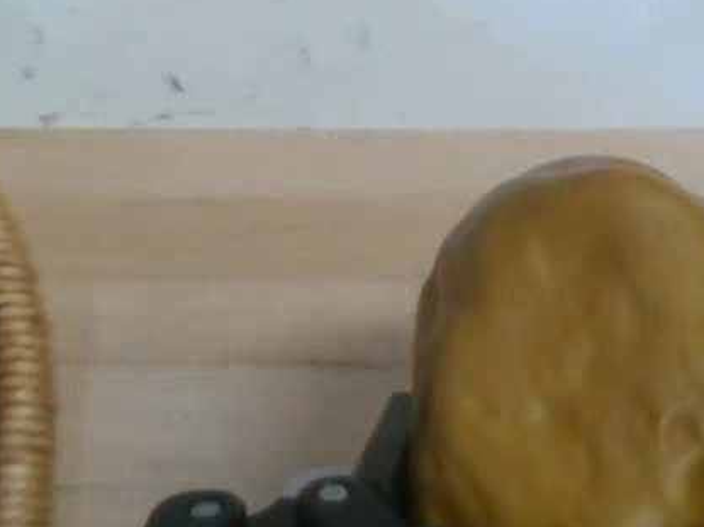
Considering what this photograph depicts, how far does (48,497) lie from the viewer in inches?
8.03

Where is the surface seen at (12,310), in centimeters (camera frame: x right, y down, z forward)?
(-6.9, 1.0, 21.1)

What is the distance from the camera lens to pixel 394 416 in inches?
6.48

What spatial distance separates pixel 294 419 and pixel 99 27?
134 mm

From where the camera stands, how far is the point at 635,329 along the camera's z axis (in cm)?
14.4

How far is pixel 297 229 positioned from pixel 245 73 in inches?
2.26

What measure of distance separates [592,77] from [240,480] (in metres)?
0.151

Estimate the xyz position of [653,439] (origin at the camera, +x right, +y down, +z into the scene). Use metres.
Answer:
(0.040, 0.023, 0.136)

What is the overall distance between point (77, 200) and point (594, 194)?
16.0cm

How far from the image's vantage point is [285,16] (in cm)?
30.3

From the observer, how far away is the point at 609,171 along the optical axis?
0.158 meters

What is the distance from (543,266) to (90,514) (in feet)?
0.471

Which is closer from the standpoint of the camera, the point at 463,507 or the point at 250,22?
the point at 463,507

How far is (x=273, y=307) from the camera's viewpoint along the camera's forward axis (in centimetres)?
26.1

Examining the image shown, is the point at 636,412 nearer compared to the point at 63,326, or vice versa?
the point at 636,412

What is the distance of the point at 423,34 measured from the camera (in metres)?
0.300

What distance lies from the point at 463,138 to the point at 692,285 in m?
0.136

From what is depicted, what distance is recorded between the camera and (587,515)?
13.2 cm

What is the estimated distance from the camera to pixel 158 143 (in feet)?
0.906

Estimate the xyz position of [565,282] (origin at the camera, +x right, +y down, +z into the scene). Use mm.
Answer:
(31, 3, 150)
